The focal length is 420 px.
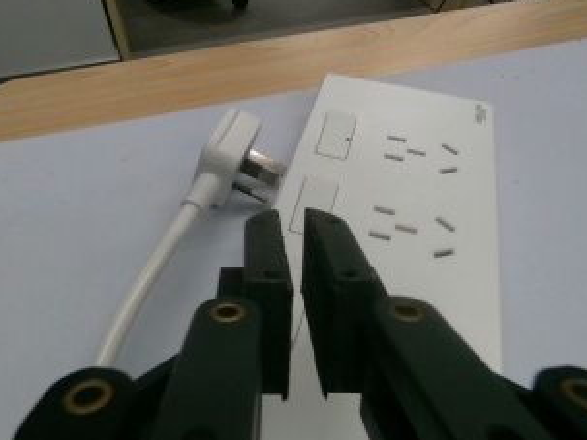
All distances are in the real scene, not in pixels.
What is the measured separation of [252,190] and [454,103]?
110 mm

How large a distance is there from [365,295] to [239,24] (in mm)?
1599

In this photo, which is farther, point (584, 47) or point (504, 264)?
point (584, 47)

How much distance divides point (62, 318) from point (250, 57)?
23.2cm

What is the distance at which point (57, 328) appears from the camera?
15.5 cm

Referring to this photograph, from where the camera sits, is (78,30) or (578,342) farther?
(78,30)

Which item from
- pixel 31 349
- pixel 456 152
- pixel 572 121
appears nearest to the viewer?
pixel 31 349

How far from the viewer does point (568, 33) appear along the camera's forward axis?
0.357 metres

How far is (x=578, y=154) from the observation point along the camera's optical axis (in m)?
0.238

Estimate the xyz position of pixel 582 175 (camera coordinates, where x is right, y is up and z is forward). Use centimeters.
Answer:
(14.4, 2.2, 22.8)

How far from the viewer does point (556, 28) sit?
0.361 metres

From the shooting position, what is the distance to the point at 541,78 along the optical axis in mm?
277

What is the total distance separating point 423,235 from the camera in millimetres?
165

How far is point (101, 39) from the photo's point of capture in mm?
1149

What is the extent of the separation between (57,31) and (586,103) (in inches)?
49.21

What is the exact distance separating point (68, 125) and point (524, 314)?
26.9 centimetres

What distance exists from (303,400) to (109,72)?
0.898ft

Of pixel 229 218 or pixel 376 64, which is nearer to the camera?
pixel 229 218

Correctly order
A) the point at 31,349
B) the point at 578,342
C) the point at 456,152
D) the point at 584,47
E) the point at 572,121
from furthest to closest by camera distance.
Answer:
the point at 584,47, the point at 572,121, the point at 456,152, the point at 578,342, the point at 31,349

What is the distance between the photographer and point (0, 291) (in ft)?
0.529

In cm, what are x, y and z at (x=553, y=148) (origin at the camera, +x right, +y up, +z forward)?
(13.7, 3.8, 23.9)

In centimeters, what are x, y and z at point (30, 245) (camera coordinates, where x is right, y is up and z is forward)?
(-11.8, -1.1, 17.6)

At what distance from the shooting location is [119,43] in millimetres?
1170
